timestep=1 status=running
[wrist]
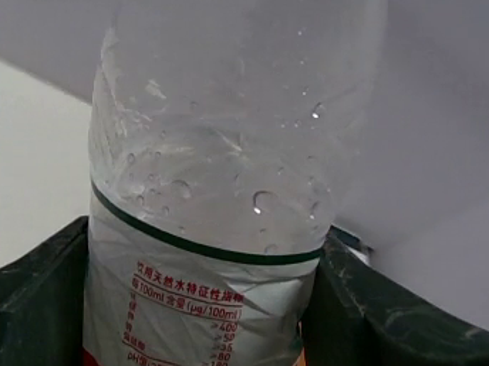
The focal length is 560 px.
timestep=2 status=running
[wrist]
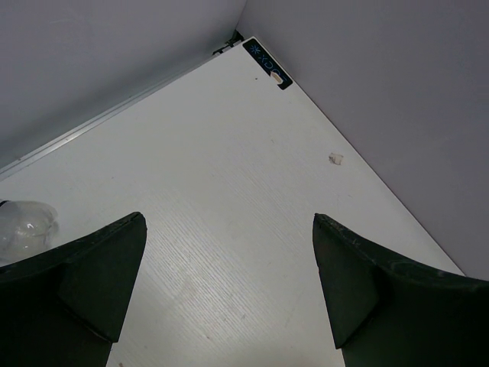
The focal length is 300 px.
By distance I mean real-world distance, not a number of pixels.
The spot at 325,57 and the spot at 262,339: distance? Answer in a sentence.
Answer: A string stretched from the spot at 325,57 to the spot at 262,339 would measure 43.3 cm.
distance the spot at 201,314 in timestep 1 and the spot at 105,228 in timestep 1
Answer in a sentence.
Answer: From the spot at 201,314 in timestep 1 to the spot at 105,228 in timestep 1 it is 2.5 cm.
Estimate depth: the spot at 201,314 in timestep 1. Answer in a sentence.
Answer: Seen from the camera, the spot at 201,314 in timestep 1 lies at a depth of 10.6 cm.
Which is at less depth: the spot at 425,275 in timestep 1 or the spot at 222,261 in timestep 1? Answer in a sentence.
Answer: Measured from the camera, the closer of the spot at 425,275 in timestep 1 and the spot at 222,261 in timestep 1 is the spot at 222,261 in timestep 1.
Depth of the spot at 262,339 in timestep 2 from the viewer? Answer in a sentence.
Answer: The estimated depth of the spot at 262,339 in timestep 2 from the camera is 39.1 cm.
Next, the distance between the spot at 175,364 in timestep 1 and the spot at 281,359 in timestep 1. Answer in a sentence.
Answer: A string stretched from the spot at 175,364 in timestep 1 to the spot at 281,359 in timestep 1 would measure 2.3 cm.
